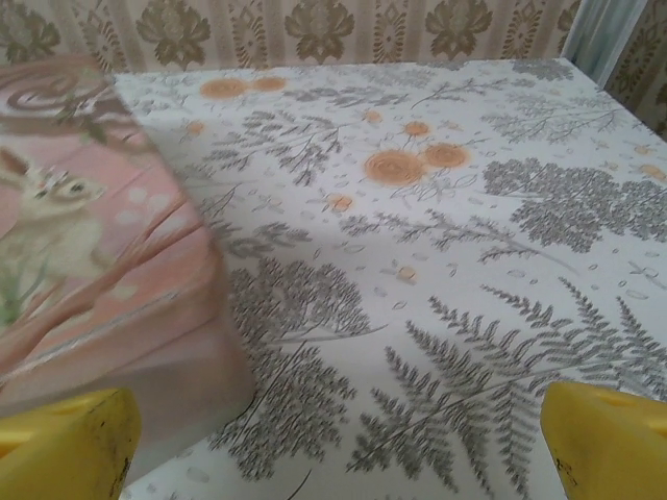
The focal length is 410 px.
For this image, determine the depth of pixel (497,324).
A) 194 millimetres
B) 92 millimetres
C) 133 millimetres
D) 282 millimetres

A

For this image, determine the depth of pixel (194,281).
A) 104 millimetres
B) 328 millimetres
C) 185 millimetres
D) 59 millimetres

A

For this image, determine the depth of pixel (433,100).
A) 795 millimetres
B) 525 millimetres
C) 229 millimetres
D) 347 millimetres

D

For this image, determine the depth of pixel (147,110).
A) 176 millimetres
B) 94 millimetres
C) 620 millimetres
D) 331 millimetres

D

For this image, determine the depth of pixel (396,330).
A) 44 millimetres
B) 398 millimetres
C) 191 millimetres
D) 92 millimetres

C

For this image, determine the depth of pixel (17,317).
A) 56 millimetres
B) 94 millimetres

B

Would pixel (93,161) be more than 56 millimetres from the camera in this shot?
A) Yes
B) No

A

